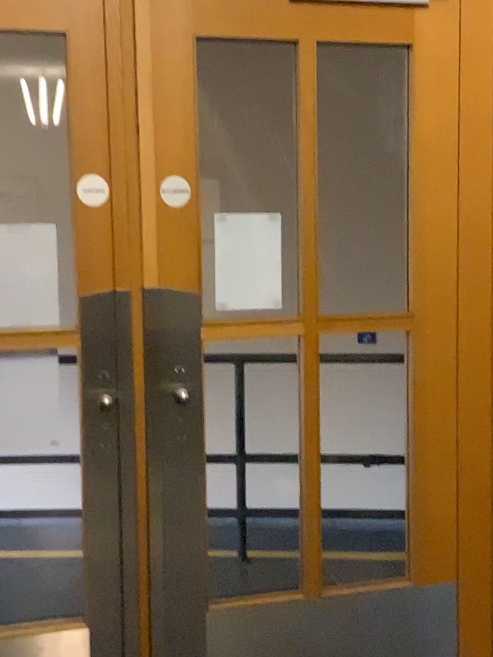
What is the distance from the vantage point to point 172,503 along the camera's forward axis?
10.4 feet

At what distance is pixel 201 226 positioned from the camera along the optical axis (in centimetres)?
313

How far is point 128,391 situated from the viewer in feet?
10.2

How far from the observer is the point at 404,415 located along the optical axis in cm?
340

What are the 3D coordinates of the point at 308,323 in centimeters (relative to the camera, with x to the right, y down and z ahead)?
(19, -2, 321)

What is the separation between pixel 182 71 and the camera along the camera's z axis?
304 cm

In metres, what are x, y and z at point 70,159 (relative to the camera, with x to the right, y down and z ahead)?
(-0.50, -0.49, 3.00)

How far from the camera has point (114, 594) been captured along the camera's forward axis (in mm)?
3154

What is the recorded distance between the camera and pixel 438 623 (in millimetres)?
3409

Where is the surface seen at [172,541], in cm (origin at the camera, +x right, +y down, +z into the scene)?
(-22, 65, 318)

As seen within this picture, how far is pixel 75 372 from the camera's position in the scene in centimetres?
306

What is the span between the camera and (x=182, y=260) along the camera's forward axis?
310cm
